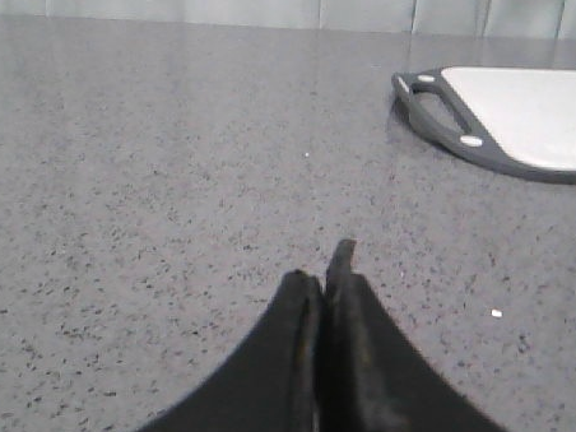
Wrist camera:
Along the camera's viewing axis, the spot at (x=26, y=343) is 23.7 cm out.
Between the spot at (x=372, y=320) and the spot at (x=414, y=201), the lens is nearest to the spot at (x=372, y=320).
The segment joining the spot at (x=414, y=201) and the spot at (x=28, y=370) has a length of 20.8 cm.
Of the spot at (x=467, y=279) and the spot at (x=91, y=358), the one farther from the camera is the spot at (x=467, y=279).
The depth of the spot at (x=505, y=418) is 20.8 cm.
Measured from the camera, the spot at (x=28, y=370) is 22.5 cm away.
